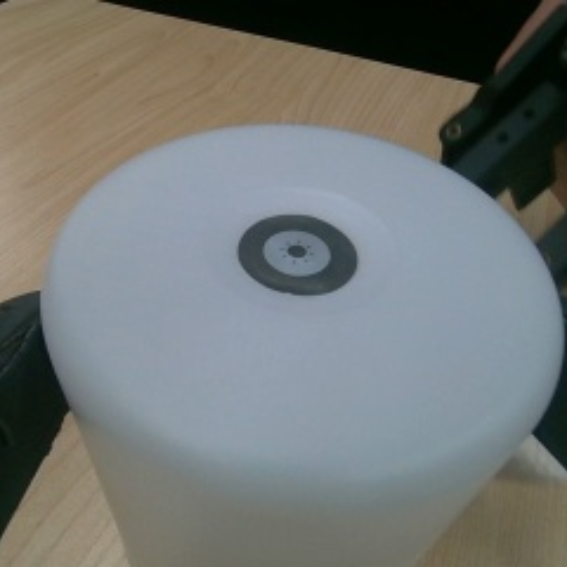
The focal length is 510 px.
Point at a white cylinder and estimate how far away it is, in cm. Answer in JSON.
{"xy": [303, 313], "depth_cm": 6.4}
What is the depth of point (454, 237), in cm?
7.4
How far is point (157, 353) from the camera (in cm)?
6.0
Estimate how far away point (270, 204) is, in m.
0.08
